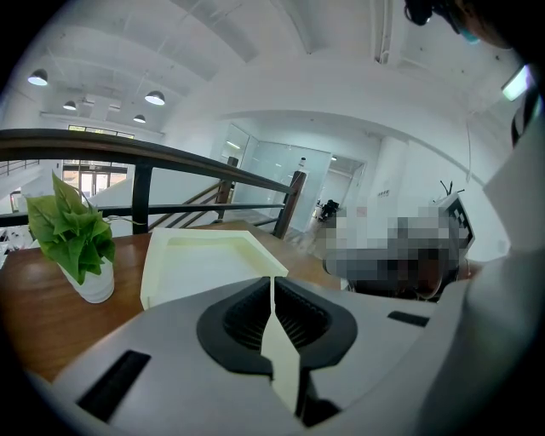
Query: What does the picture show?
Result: A gripper is over a wooden surface with a pale tray and a leafy green plant in a white pot, beside a railing in a bright white interior.
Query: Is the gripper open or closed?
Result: The gripper looks closed or nearly closed, with its black fingers almost touching at the tips.
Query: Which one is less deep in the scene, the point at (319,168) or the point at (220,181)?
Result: The point at (220,181)
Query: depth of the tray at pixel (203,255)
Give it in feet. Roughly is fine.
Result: About 1 foot
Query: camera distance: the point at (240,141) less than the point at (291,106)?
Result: No
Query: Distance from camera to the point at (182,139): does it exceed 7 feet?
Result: Yes
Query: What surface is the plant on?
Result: A brown wooden surface
